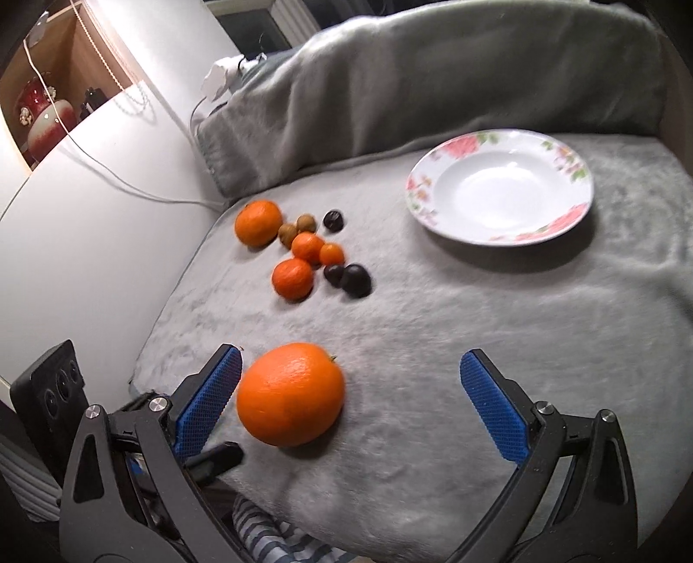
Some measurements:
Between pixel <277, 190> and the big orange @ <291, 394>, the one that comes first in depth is the big orange @ <291, 394>.
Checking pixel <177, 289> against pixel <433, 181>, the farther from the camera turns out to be pixel <177, 289>.
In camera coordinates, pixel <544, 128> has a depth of 24.6 centimetres.
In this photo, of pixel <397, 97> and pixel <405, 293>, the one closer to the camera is pixel <405, 293>.
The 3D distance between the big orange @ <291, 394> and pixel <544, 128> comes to 41.0 centimetres.
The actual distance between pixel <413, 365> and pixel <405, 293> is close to 6.2 centimetres.
